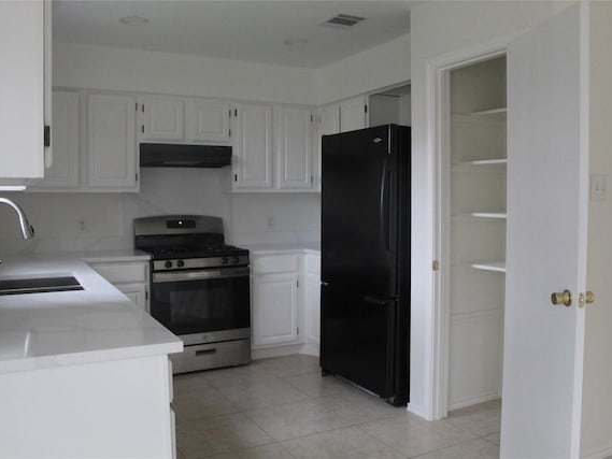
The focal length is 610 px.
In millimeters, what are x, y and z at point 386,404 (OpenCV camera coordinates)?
(498, 1083, 3739)

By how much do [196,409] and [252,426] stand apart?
46cm

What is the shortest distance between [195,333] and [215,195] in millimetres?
1246

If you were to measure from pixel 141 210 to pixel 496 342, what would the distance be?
9.30 feet

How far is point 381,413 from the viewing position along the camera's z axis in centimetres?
360

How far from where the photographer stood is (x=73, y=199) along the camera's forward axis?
461 cm

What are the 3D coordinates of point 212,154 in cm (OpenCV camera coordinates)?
(-71, -57, 462)

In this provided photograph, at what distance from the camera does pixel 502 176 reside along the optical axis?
3.82 meters

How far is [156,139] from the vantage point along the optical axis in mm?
4534

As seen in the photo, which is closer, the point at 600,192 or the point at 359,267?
the point at 600,192

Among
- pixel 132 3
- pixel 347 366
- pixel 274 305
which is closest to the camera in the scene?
pixel 132 3

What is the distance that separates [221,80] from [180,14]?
1143 millimetres

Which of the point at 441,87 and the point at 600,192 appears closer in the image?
the point at 600,192

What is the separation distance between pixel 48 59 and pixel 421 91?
225 cm

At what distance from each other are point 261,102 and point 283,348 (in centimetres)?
201

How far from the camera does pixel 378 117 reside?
4.61m

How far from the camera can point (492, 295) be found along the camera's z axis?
12.5ft

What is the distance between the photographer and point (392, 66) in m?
4.21

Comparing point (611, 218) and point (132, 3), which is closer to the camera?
point (611, 218)

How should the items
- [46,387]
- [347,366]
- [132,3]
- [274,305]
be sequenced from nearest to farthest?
[46,387] < [132,3] < [347,366] < [274,305]

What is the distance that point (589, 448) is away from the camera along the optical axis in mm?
2881

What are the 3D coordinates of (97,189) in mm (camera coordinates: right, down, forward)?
(-1508, -288, 4379)

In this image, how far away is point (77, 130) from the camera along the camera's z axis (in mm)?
4293
